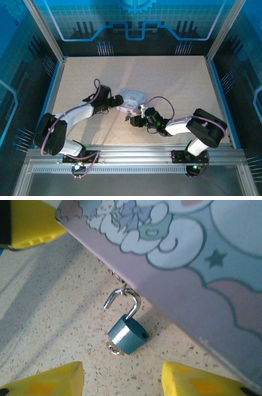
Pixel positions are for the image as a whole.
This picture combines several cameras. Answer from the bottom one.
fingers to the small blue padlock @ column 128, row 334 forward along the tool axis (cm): 3
